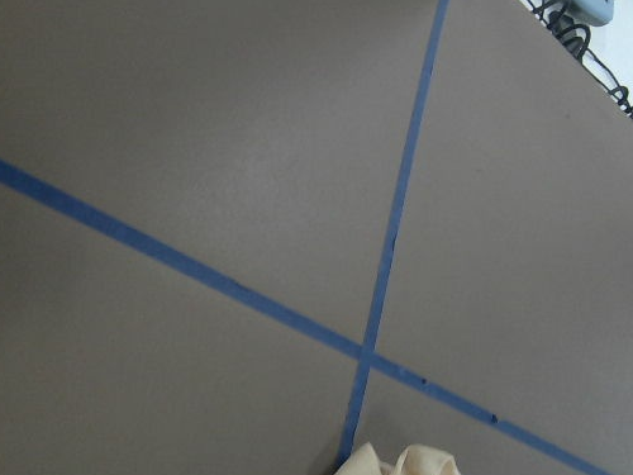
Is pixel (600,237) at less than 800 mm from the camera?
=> Yes.
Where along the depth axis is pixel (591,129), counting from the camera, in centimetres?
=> 61.7
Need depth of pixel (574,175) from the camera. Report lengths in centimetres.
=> 57.4
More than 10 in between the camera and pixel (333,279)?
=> Yes.
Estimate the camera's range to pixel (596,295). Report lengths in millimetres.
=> 552
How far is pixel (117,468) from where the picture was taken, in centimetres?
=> 25.5
